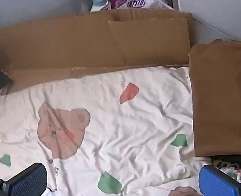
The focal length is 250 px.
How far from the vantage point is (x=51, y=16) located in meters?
0.84

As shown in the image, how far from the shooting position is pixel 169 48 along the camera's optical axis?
76.2cm

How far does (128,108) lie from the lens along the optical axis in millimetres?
757

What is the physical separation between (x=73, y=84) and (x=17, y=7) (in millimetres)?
356

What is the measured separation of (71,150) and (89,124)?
9.6cm

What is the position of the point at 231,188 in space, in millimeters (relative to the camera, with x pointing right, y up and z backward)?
(46, -37, -92)

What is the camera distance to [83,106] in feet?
2.64

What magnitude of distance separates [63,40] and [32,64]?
0.737 feet

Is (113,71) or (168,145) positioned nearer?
(168,145)

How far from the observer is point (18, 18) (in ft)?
2.83

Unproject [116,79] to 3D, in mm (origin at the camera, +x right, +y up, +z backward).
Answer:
(-14, 61, -839)

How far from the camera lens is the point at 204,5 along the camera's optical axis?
657 millimetres

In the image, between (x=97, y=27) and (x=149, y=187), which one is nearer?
(x=149, y=187)

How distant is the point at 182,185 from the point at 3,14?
848 millimetres

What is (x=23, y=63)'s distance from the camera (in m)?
1.00

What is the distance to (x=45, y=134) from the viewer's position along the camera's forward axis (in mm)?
766

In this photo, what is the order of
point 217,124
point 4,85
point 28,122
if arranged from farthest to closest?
1. point 4,85
2. point 28,122
3. point 217,124

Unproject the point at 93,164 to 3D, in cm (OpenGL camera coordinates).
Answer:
(-7.5, -18.0, -67.0)

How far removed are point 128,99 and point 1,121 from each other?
460mm

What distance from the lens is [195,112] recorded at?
1.927 feet

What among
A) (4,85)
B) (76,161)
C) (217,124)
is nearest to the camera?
(217,124)

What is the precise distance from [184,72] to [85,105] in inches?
13.08

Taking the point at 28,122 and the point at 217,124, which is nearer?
the point at 217,124
